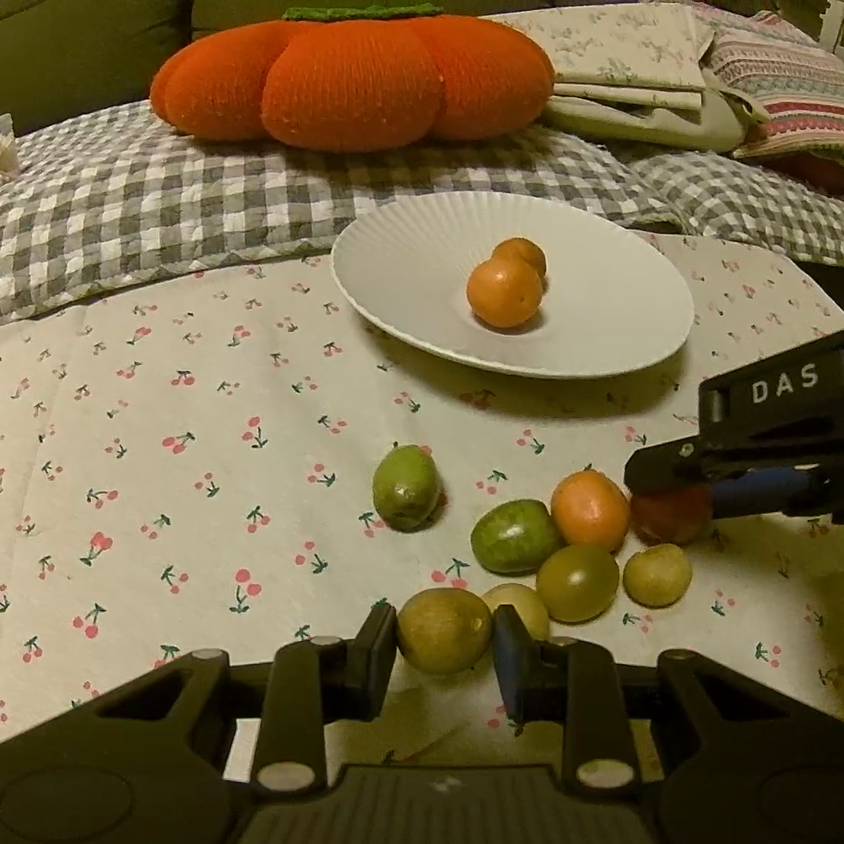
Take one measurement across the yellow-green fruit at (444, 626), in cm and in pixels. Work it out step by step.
True size ~ 2.4 cm
Edge pixels: (444, 588), (444, 676)
Size in pixels = 676 - 588 = 88 px
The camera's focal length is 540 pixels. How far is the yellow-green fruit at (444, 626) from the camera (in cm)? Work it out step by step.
Distance = focal length * true size / size in pixels = 540 * 2.4 / 88 = 14.7 cm
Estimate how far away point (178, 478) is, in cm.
23.0
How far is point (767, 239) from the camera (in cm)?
43.1
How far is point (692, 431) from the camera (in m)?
0.272
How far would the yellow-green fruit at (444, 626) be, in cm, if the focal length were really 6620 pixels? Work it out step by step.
Distance = focal length * true size / size in pixels = 6620 * 2.4 / 88 = 180.5 cm
